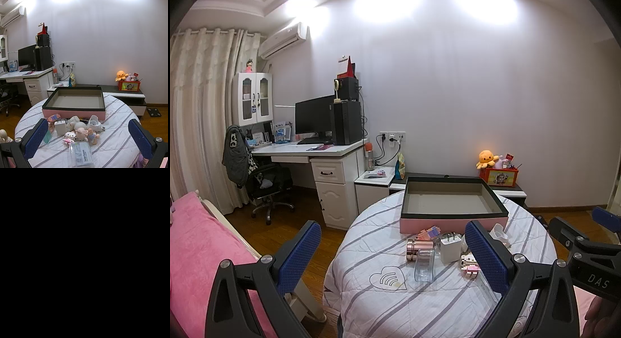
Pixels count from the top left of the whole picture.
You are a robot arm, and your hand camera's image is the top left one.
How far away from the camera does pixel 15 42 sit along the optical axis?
1.686m

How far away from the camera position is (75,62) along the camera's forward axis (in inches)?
62.91

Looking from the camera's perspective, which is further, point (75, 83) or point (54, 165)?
point (75, 83)

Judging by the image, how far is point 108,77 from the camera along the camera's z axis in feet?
5.152

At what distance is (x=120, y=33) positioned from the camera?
1294 mm

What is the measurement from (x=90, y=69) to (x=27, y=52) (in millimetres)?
1260

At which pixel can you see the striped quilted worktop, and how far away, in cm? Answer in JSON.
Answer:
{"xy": [114, 141], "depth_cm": 26.8}

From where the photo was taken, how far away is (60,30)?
1.447 m

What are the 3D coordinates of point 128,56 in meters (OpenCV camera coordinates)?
(0.703, -0.454, 1.393)

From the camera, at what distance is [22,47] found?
169.7 centimetres

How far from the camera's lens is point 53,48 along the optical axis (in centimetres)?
158.5

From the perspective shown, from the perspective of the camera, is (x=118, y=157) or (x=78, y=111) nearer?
(x=118, y=157)

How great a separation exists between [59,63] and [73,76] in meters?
0.374

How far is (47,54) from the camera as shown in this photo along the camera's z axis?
4.754 feet

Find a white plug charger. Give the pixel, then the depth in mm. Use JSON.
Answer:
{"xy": [60, 126], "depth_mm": 310}

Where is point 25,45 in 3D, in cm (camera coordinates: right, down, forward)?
(-127.0, -85.8, 166.9)

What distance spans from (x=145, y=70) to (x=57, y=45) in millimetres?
1591

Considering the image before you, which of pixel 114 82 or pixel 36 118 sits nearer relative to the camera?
pixel 36 118

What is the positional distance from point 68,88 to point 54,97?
0.109 m

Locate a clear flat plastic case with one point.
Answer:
(81,155)
